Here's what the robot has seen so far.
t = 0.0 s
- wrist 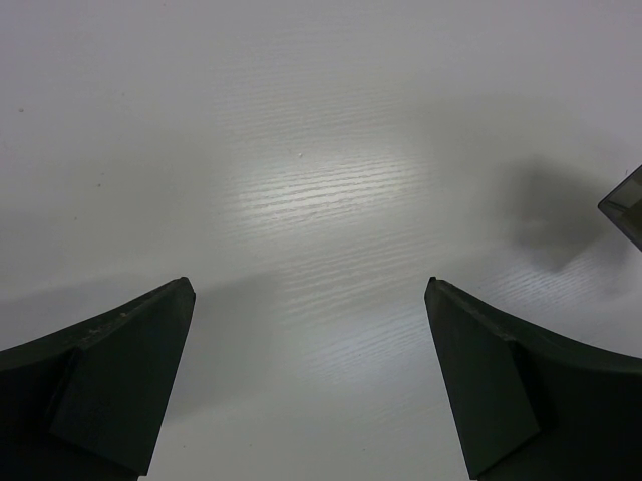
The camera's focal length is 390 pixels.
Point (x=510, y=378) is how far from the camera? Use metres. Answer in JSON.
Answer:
{"estimate_m": 0.085}
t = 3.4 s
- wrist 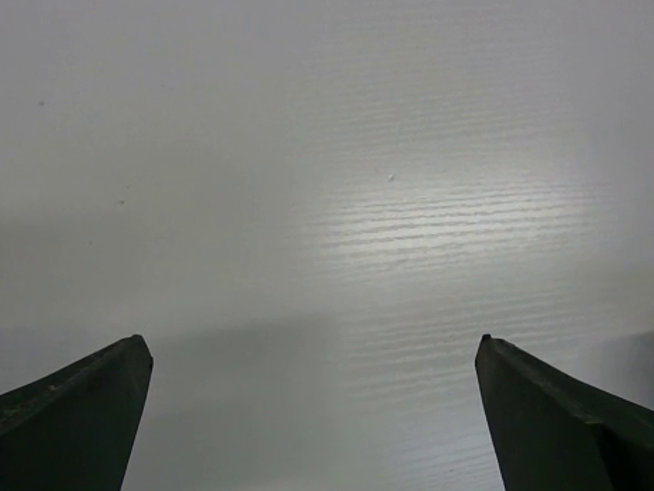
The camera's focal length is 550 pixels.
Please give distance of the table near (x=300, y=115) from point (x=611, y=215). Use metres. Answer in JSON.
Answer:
{"estimate_m": 0.160}
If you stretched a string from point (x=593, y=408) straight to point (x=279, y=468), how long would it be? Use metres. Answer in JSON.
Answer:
{"estimate_m": 0.182}
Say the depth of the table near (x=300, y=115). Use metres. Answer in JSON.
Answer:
{"estimate_m": 0.246}
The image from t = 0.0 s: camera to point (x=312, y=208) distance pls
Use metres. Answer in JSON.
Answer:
{"estimate_m": 0.257}
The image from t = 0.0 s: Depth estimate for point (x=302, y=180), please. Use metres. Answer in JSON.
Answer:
{"estimate_m": 0.253}
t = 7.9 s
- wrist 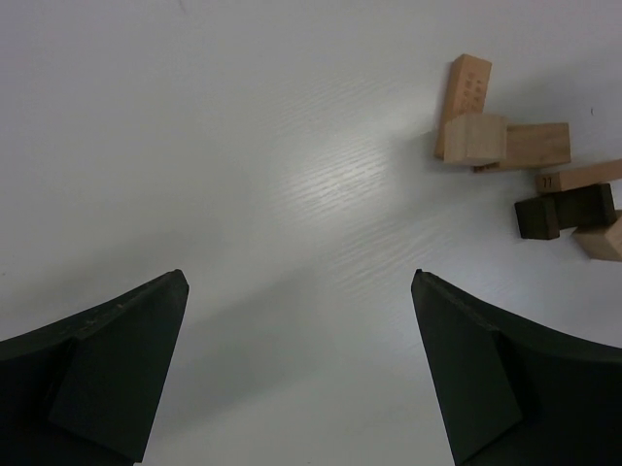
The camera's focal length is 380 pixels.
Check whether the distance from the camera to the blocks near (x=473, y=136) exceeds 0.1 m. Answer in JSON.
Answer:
{"estimate": true}
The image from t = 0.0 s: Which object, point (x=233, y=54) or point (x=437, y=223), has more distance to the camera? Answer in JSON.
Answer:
{"estimate": "point (x=437, y=223)"}
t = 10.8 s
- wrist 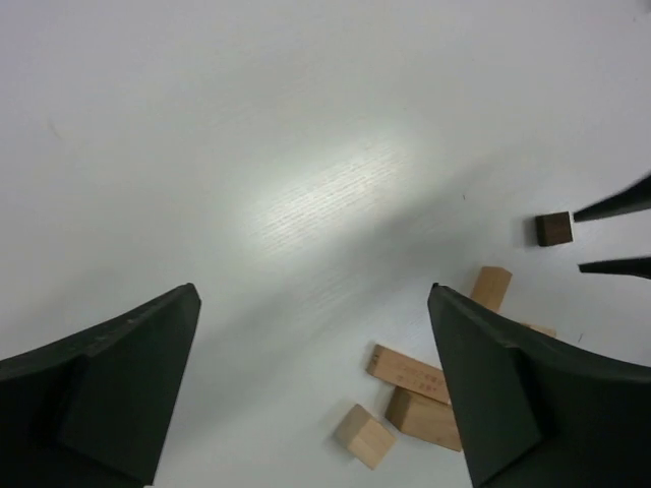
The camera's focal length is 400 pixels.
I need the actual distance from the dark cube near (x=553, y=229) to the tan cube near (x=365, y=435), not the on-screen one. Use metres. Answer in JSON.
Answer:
{"estimate_m": 0.250}
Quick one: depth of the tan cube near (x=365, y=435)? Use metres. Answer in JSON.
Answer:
{"estimate_m": 0.297}
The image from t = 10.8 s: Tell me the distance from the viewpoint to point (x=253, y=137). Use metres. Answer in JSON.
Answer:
{"estimate_m": 0.308}
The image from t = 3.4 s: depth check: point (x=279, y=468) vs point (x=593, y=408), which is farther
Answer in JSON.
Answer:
{"estimate": "point (x=279, y=468)"}
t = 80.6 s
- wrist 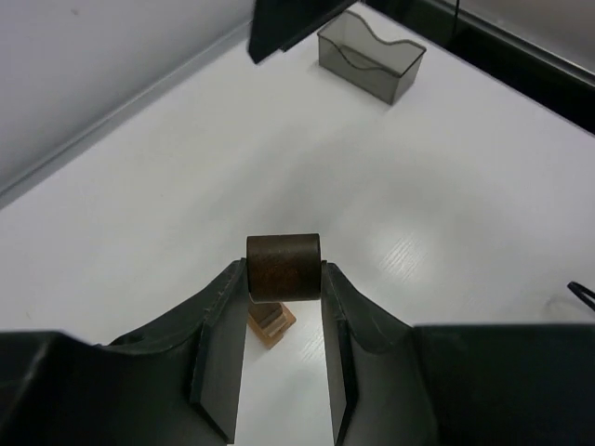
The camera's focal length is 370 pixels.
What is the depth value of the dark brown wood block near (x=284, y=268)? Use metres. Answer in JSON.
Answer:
{"estimate_m": 0.146}
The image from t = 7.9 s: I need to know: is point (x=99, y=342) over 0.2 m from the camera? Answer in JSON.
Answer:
{"estimate": false}
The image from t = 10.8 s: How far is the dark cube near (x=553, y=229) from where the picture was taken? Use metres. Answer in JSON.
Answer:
{"estimate_m": 0.367}
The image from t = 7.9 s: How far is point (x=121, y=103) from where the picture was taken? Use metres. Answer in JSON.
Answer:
{"estimate_m": 0.249}
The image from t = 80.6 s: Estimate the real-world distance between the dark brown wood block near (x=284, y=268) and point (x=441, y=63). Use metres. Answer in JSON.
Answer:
{"estimate_m": 0.622}
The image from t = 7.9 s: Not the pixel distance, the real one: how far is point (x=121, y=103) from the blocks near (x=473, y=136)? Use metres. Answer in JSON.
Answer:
{"estimate_m": 0.231}
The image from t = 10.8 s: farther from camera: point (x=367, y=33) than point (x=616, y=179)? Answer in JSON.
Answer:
{"estimate": false}
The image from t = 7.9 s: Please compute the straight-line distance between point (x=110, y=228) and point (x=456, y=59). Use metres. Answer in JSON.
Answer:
{"estimate_m": 0.274}
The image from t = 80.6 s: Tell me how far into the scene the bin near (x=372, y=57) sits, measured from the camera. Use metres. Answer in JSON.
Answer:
{"estimate_m": 0.631}
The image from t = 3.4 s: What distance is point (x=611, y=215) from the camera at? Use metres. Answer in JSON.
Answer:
{"estimate_m": 0.272}
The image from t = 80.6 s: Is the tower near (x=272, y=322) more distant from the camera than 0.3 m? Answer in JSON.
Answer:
{"estimate": true}
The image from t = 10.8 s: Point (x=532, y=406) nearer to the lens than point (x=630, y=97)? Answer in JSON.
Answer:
{"estimate": true}
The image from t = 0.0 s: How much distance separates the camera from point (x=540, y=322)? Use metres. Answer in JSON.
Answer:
{"estimate_m": 0.339}
